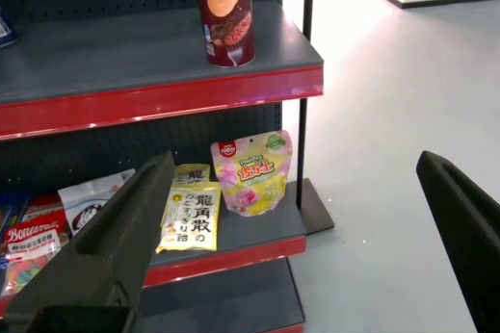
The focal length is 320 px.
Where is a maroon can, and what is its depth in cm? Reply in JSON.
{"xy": [226, 14], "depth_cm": 38.1}
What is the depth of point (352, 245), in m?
1.394
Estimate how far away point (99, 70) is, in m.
0.426
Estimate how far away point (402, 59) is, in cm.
261.2
